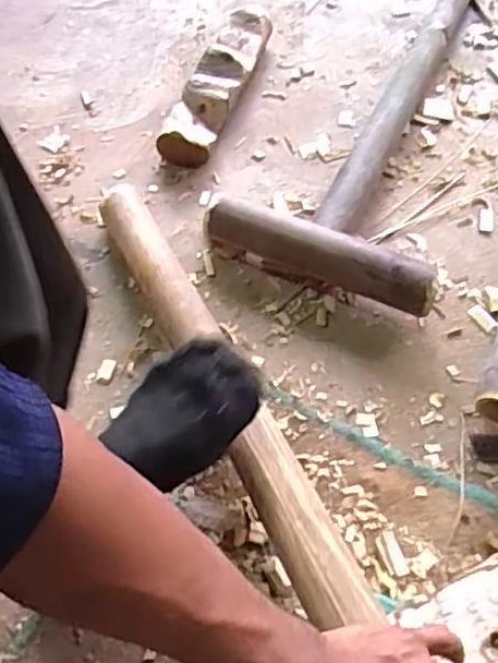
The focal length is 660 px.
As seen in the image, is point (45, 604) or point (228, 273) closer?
point (45, 604)

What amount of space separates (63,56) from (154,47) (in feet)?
0.449

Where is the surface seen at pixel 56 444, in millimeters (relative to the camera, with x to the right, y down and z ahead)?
(-84, 47, 288)

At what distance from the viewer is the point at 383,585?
596 mm

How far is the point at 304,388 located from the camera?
2.248 ft

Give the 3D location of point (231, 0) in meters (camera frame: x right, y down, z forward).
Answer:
(-0.029, -0.542, 1.027)

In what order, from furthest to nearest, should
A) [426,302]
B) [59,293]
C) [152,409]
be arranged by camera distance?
1. [426,302]
2. [152,409]
3. [59,293]

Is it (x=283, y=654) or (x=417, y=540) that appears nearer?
(x=283, y=654)

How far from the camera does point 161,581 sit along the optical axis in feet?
1.076

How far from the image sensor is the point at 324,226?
708mm

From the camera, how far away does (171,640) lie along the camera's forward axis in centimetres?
35.8

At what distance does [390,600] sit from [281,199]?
44.9 cm

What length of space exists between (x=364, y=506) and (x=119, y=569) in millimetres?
357

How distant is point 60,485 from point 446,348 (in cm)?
52.2

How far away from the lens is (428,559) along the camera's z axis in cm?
60.9

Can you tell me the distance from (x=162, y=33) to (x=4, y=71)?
0.816ft

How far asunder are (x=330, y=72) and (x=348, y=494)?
24.13 inches

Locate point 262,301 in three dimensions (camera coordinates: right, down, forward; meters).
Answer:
(0.013, -0.037, 0.738)

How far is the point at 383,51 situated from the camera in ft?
3.190

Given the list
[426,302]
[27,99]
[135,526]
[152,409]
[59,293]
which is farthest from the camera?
[27,99]

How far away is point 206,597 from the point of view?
35.6cm

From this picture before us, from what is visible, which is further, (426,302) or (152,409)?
(426,302)

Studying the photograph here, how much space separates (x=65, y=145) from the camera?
84.0cm
